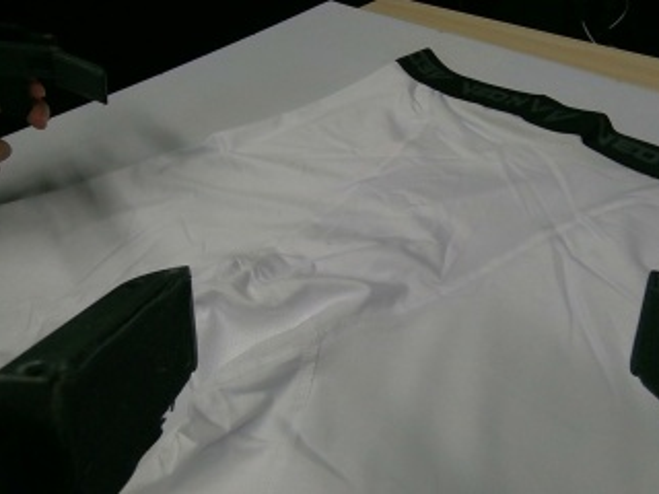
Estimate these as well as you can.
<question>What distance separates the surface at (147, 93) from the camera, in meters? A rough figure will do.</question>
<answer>0.50 meters</answer>
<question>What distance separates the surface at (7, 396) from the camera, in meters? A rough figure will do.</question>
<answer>0.06 meters</answer>
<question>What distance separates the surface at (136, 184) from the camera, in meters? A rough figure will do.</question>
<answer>0.37 meters</answer>
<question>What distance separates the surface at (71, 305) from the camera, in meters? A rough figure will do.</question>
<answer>0.29 meters</answer>
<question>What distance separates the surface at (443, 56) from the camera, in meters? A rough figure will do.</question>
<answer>0.43 meters</answer>
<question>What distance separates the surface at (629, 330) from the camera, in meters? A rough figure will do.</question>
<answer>0.20 meters</answer>
